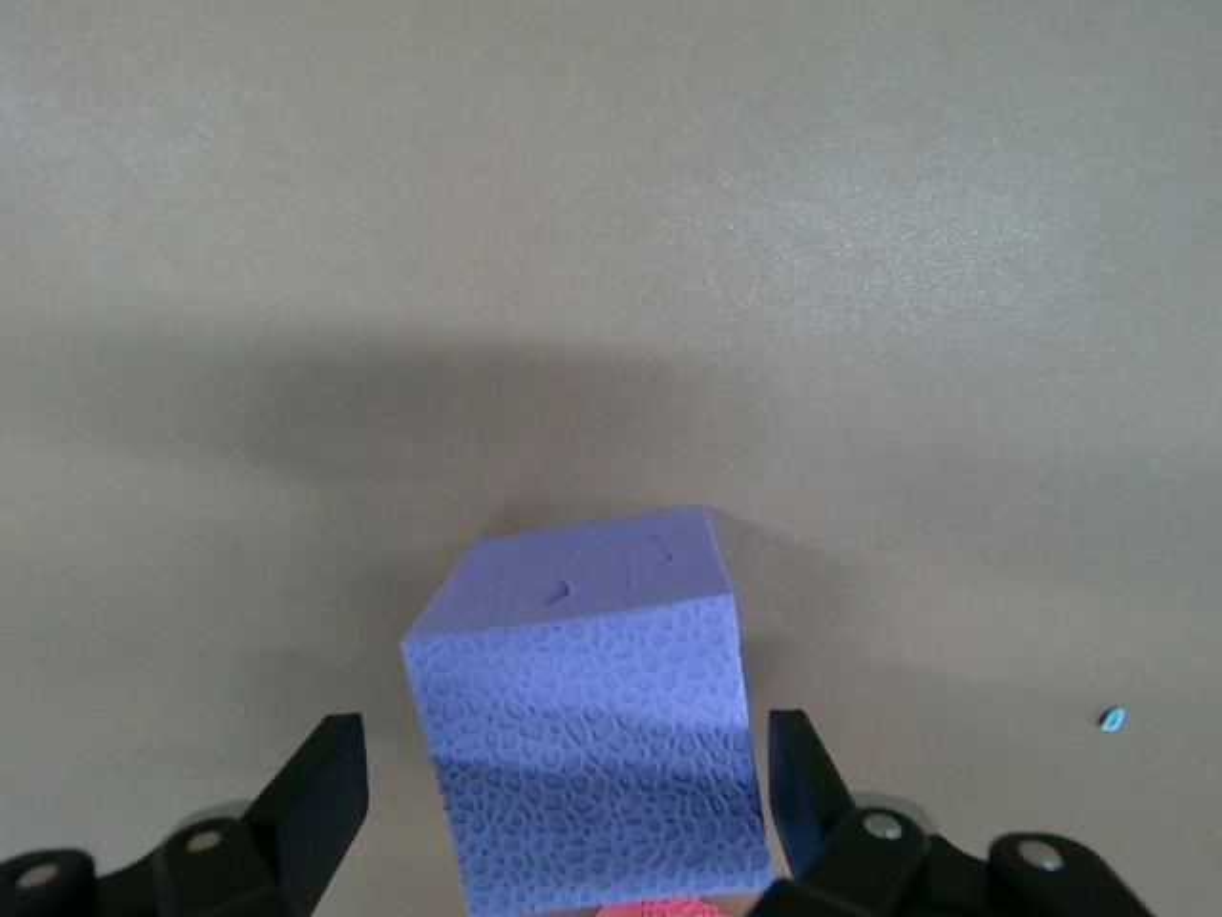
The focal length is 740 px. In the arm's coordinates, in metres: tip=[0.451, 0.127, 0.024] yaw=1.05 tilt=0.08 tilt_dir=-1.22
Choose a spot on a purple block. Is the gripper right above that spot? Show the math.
Purple block: at (585, 726)
Going straight down, the gripper lands at: (567, 730)
Offset right in the image ~ 0.007 m
Offset up in the image ~ 0.019 m
Image right, in the arm's axes = (cos(yaw), sin(yaw)) = (cos(1.05), sin(1.05)) = (0.498, 0.867)
Image up, in the arm's axes = (-sin(yaw), cos(yaw)) = (-0.867, 0.498)
Move = offset right * image right + offset up * image up = 0.007 * (0.498, 0.867) + 0.019 * (-0.867, 0.498) = (-0.013, 0.016) m
Goal = tip + move = (0.451, 0.127) + (-0.013, 0.016) = (0.438, 0.143) m
Length of the move = sqrt((-0.013)**2 + 0.016**2) = 0.021 m
Lined up (within 0.02 m)? 0.021 >= 0.02, so no
